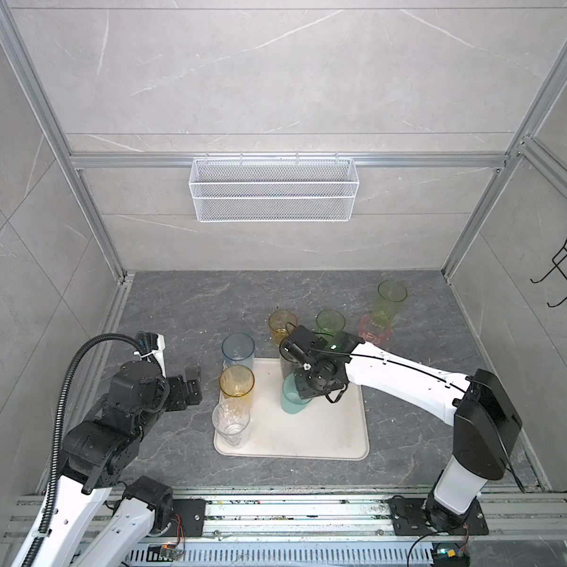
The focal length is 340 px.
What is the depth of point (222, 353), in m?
0.859
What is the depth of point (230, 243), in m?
1.176
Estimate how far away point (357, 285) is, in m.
1.204
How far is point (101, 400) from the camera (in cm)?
50.7
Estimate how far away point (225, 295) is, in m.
1.172
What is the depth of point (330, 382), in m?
0.682
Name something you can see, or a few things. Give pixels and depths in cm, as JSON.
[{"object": "tall blue glass", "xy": [238, 344], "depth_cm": 87.4}, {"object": "short clear glass", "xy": [230, 424], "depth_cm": 87.8}]
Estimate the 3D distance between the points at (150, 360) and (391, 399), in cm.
65.9
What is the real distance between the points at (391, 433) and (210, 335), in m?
0.576
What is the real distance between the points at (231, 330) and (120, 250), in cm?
50.0
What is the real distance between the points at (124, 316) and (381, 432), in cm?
84.3
